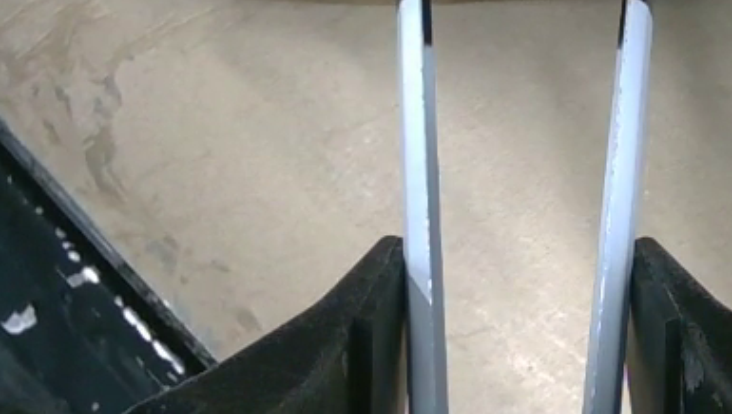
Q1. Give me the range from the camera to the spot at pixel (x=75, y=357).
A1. 301 millimeters

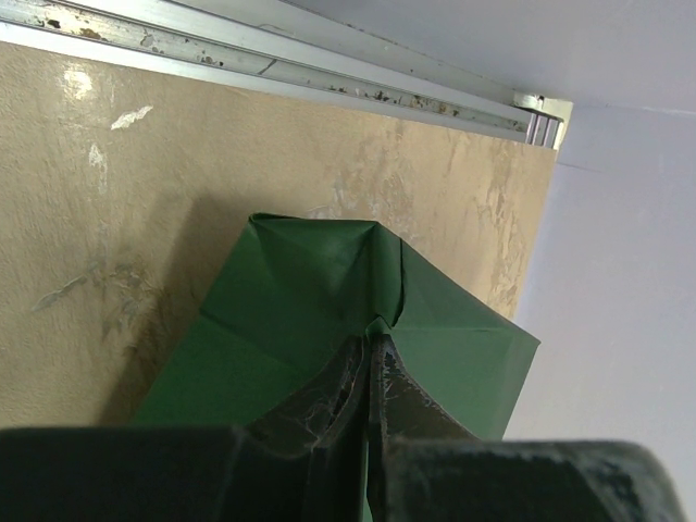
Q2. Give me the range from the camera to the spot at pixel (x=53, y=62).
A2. 144 millimeters

